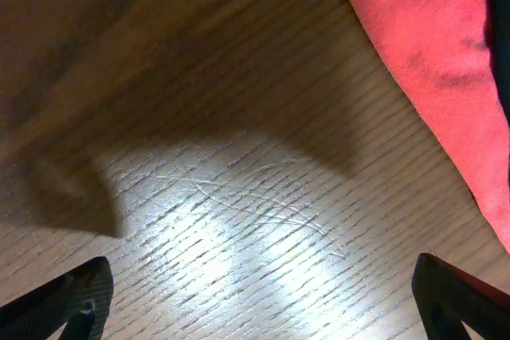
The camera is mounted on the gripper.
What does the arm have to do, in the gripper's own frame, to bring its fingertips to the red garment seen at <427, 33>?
Right: 54 mm, up: 70 mm and forward: 36 mm
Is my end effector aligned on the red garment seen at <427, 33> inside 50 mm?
No
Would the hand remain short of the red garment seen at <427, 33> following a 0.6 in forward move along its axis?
Yes
